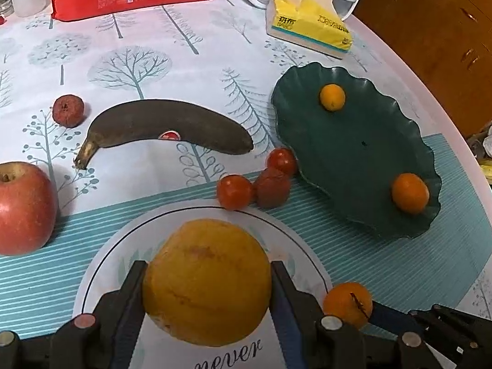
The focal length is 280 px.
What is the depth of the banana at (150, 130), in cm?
23.9
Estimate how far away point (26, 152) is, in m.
0.22
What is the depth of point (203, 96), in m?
0.29
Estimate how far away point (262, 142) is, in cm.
26.8
